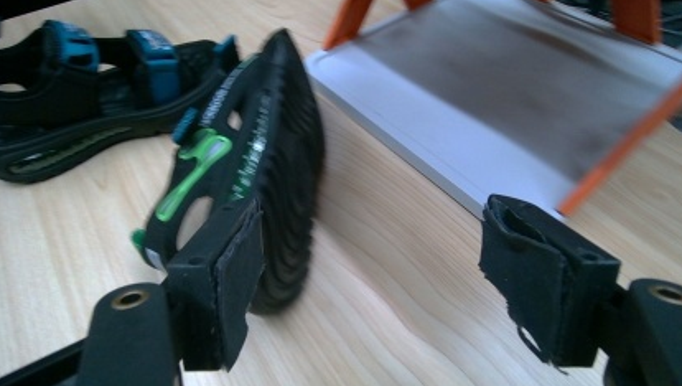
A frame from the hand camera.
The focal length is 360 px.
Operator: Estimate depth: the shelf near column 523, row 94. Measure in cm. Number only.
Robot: 28.4
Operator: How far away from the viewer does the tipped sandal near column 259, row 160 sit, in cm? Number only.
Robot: 16.7
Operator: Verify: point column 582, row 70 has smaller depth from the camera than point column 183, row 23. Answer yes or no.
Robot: Yes
